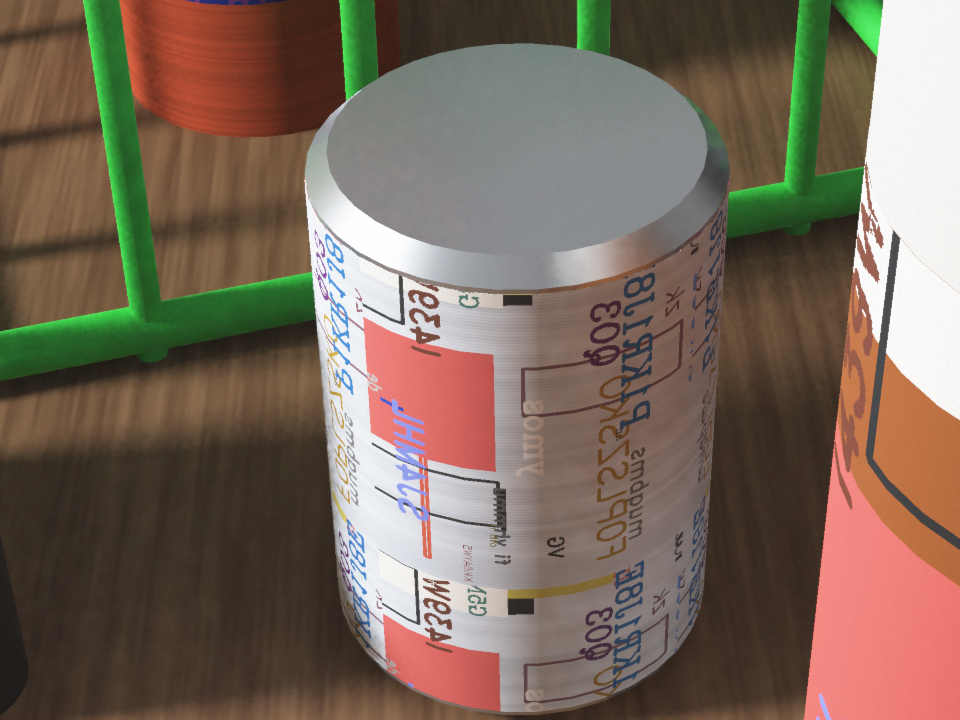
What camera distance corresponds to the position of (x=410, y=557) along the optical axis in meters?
0.40

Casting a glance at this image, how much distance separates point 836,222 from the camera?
0.55 m

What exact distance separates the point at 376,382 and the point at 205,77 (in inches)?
8.50

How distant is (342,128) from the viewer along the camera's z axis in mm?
388

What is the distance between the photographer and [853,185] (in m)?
0.54

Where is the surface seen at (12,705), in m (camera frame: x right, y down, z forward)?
(-0.091, 0.067, 0.431)

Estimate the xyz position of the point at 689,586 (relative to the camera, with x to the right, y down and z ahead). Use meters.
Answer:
(0.040, 0.044, 0.426)

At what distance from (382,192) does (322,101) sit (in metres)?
0.22

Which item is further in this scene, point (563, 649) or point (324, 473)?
point (324, 473)

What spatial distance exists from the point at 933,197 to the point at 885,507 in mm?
53

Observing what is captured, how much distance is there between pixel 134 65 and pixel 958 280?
14.20 inches

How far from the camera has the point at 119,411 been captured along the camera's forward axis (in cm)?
49.9

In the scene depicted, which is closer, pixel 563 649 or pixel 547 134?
pixel 547 134

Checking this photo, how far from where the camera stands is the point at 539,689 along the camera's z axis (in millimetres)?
417

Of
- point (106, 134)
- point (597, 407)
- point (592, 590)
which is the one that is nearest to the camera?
point (597, 407)

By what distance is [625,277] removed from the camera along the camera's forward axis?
361mm

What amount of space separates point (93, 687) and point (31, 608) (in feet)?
0.09

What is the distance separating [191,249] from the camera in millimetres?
547

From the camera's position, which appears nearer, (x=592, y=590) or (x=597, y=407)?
(x=597, y=407)

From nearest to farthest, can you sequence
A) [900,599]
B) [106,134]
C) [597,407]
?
[900,599] < [597,407] < [106,134]

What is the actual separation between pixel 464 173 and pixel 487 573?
2.90 inches

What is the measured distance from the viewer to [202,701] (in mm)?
431

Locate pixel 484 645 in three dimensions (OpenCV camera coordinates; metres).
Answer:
(0.001, 0.053, 0.410)
